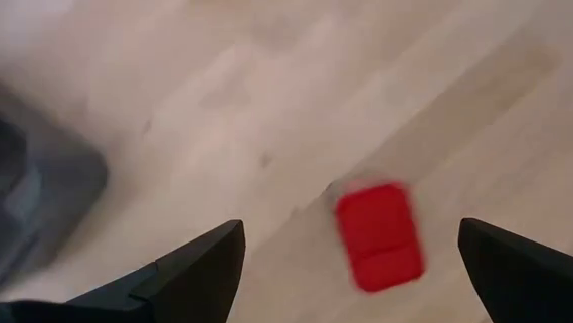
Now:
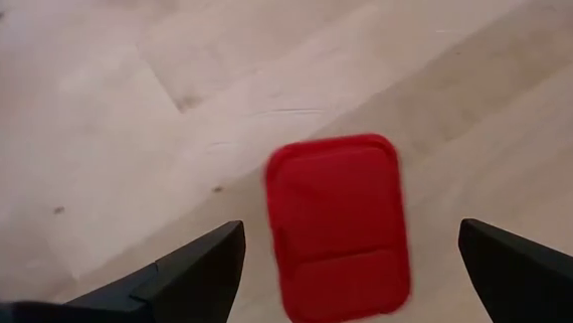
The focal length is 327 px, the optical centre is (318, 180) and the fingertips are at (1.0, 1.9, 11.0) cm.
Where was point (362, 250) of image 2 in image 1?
[393, 247]
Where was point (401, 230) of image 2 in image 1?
[413, 234]
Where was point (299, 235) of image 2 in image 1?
[358, 243]
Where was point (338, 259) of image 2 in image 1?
[381, 254]
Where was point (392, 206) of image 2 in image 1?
[406, 222]
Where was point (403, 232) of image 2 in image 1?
[414, 235]
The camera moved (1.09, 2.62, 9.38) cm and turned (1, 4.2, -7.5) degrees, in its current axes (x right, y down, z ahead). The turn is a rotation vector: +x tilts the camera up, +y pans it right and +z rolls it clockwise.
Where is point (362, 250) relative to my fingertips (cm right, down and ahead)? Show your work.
Match in image 1: (393, 247)
Lens distortion: small
Without the rotation = (393, 247) rotated by (-1, -4.2, 7.5) degrees = (359, 260)
Shift in y = 260 - 250 = 10 px
Pixels from centre = 260 - 180 = 80 px
Depth = (focal length × move down - pixels from centre × move ahead) / shift = (327 × 2.62 - 80 × 9.38) / 10 = (856.74 - 750.4) / 10 = 106.34 / 10 = 10.6 cm
Right of the camera = (x - centre x) × depth / focal length = (362 - 318) × 10.6 / 327 = 1.4 cm
Down from the camera = (y - centre y) × depth / focal length = (250 - 180) × 10.6 / 327 = 2.3 cm
Offset = (right, down, depth) - fingertips = (1.4, 2.3, 10.6) - (1.0, 1.9, 11.0) = (0.4, 0.4, -0.4) cm
Between the fingers? yes
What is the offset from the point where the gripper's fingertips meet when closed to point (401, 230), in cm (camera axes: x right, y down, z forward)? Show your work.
Match in image 1: (413, 234)
Lens distortion: small
Without the rotation = (413, 234) rotated by (-1, -4.2, 7.5) degrees = (380, 249)
Shift in x = 380 - 401 = -21 px
Pixels from centre = 380 - 318 = 62 px
Depth = (focal length × move right - pixels from centre × move ahead) / shift = (327 × 1.09 - 62 × 9.38) / (-21) = (356.43 - 581.56) / (-21) = -225.13 / (-21) = 10.7 cm
Right of the camera = (x - centre x) × depth / focal length = (401 - 318) × 10.7 / 327 = 2.7 cm
Down from the camera = (y - centre y) × depth / focal length = (230 - 180) × 10.7 / 327 = 1.6 cm
Offset = (right, down, depth) - fingertips = (2.7, 1.6, 10.7) - (1.0, 1.9, 11.0) = (1.7, -0.3, -0.3) cm
Between the fingers? yes
